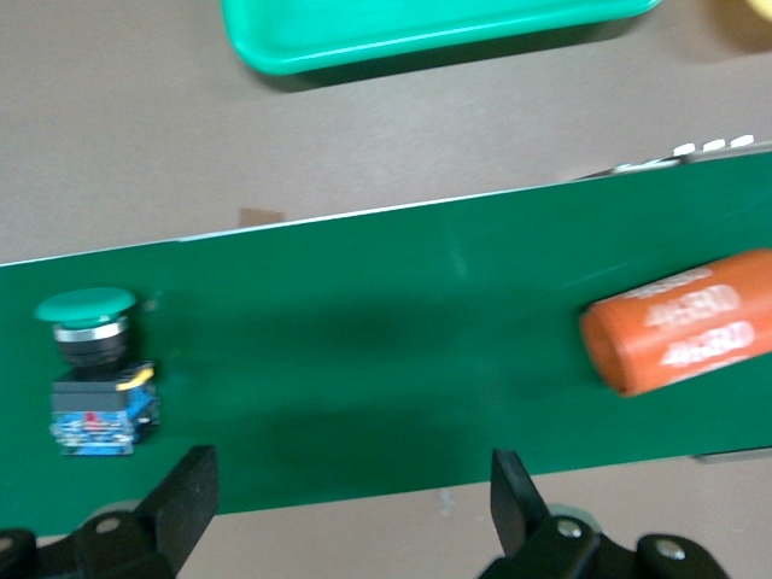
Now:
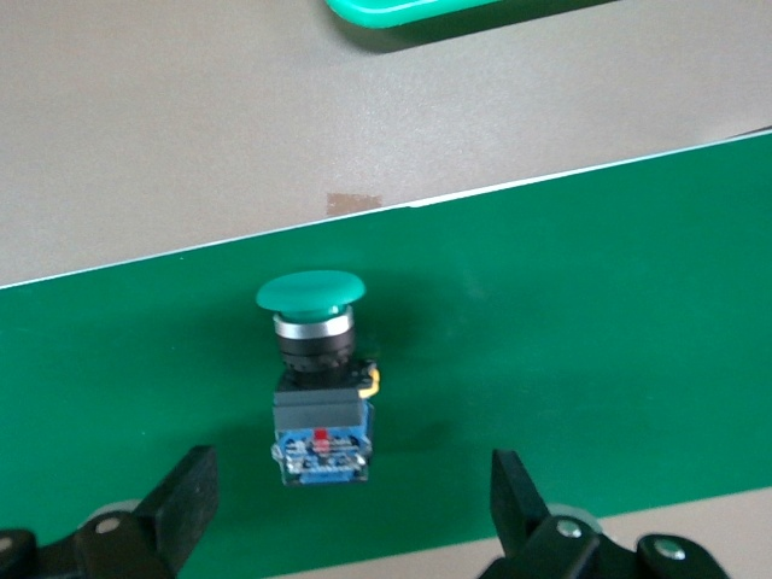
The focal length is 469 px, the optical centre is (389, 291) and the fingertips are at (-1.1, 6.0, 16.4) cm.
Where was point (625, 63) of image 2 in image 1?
[495, 111]
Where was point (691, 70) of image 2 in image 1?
[551, 120]
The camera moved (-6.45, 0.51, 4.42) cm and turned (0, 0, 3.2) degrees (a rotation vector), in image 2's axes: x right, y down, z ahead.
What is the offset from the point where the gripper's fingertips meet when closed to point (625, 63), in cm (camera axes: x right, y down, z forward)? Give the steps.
Match in image 1: (495, 111)
Lens distortion: small
Corrected for the turn = (495, 111) rotated by (0, 0, -3.2) degrees = (485, 105)
Shift in x = 485 − 625 = -140 px
Pixels from centre = 485 − 389 = 96 px
Depth = (focal length × move right − pixels from centre × move ahead) ÷ shift = (469 × (-6.45) − 96 × 4.42) ÷ (-140) = (-3025.05 − 424.32) ÷ (-140) = -3449.37 ÷ (-140) = 24.6 cm
Right of the camera ≈ 12.6 cm
Down from the camera ≈ -12.1 cm
Offset = (right, down, depth) − fingertips = (12.6, -12.1, 24.6) − (-1.1, 6.0, 16.4) = (13.7, -18.1, 8.2) cm
Between the fingers? no
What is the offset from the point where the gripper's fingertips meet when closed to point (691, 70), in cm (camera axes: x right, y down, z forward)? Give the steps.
Match in image 1: (551, 120)
Lens distortion: small
Corrected for the turn = (551, 120) rotated by (0, 0, -3.2) degrees = (541, 111)
Shift in x = 541 − 691 = -150 px
Pixels from centre = 541 − 389 = 152 px
Depth = (focal length × move right − pixels from centre × move ahead) ÷ shift = (469 × (-6.45) − 152 × 4.42) ÷ (-150) = (-3025.05 − 671.84) ÷ (-150) = -3696.89 ÷ (-150) = 24.6 cm
Right of the camera ≈ 16.1 cm
Down from the camera ≈ -11.8 cm
Offset = (right, down, depth) − fingertips = (16.1, -11.8, 24.6) − (-1.1, 6.0, 16.4) = (17.2, -17.8, 8.2) cm
Between the fingers? no
